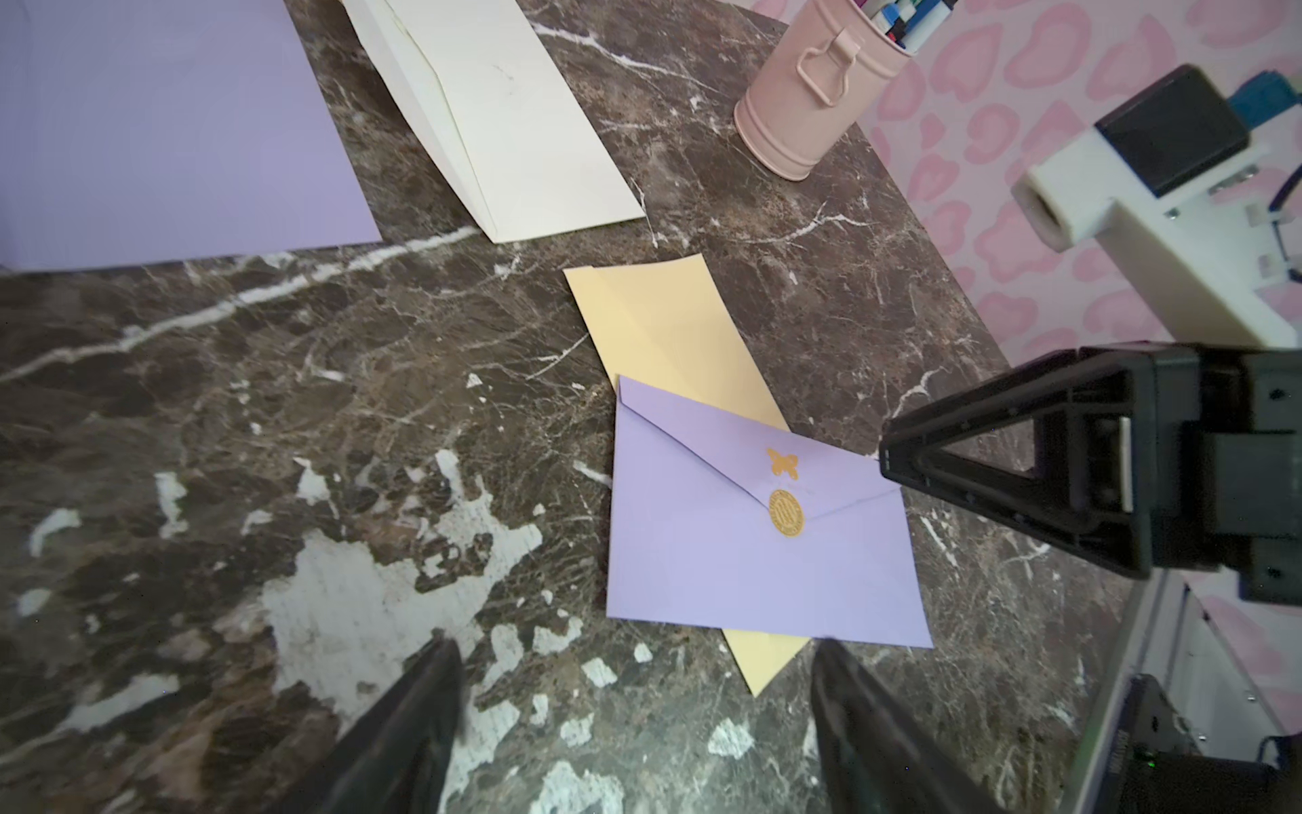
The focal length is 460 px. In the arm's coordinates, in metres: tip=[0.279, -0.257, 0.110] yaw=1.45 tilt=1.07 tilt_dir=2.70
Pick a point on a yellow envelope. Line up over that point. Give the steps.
Yellow envelope: pixel (662, 329)
Going straight down, the gripper lands at: (508, 671)
Gap right in the picture ≈ 0.066 m
Gap up in the picture ≈ 0.167 m
Picture right, in the arm's axes = (cos(yaw), sin(yaw)) = (cos(1.45), sin(1.45)) = (0.121, 0.993)
Picture up, in the arm's axes = (-sin(yaw), cos(yaw)) = (-0.993, 0.121)
Move = gap right × picture right + gap up × picture up = 0.066 × (0.121, 0.993) + 0.167 × (-0.993, 0.121) = (-0.158, 0.086) m
Goal = tip + move = (0.279, -0.257) + (-0.158, 0.086) = (0.121, -0.171) m
Distance to move = √((-0.158)² + 0.086²) = 0.180 m
Lined up before moving (within 0.02 m)? 0.180 ≥ 0.02, so no
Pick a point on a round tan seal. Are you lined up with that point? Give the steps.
Round tan seal: pixel (784, 507)
Going straight down, the gripper lands at: (508, 671)
Gap right in the picture ≈ 0.147 m
Gap up in the picture ≈ 0.077 m
Picture right, in the arm's axes = (cos(yaw), sin(yaw)) = (cos(1.45), sin(1.45)) = (0.121, 0.993)
Picture up, in the arm's axes = (-sin(yaw), cos(yaw)) = (-0.993, 0.121)
Move = gap right × picture right + gap up × picture up = 0.147 × (0.121, 0.993) + 0.077 × (-0.993, 0.121) = (-0.059, 0.155) m
Goal = tip + move = (0.279, -0.257) + (-0.059, 0.155) = (0.220, -0.102) m
Distance to move = √((-0.059)² + 0.155²) = 0.166 m
Lined up (within 0.02 m)? 0.166 ≥ 0.02, so no
